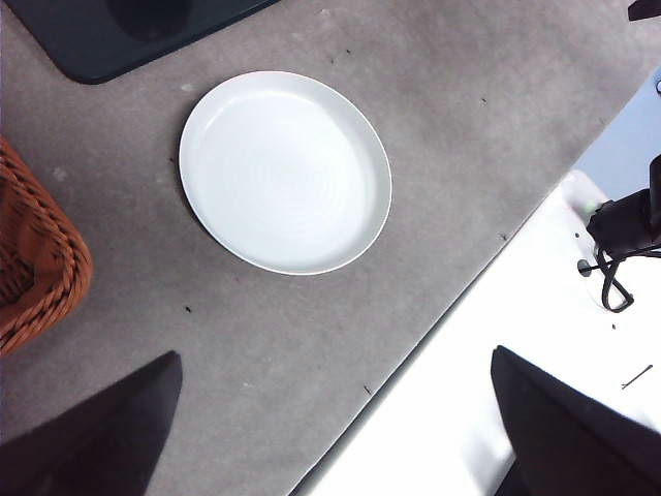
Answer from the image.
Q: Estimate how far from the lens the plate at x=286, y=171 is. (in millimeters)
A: 415 mm
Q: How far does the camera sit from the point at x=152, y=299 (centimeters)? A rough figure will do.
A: 35 cm
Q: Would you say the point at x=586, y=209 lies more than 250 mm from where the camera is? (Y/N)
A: Y
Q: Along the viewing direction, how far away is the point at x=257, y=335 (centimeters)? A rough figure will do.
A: 37 cm
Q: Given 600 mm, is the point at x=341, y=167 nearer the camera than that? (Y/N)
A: Y
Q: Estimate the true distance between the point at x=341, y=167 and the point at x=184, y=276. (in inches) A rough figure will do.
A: 7 in
